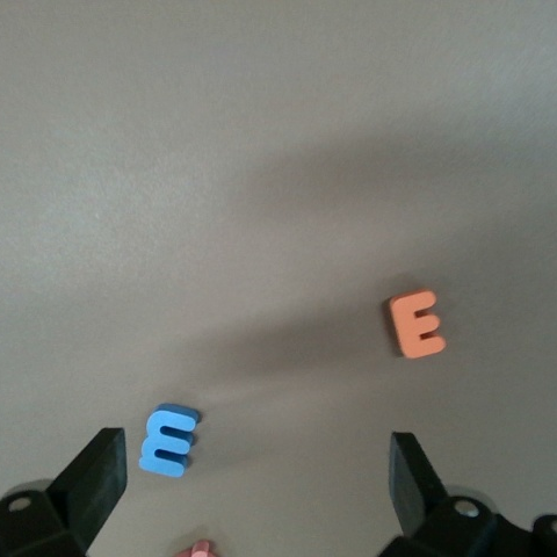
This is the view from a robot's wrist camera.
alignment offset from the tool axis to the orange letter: right by 3 inches, then up by 1 inch
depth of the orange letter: 9 inches
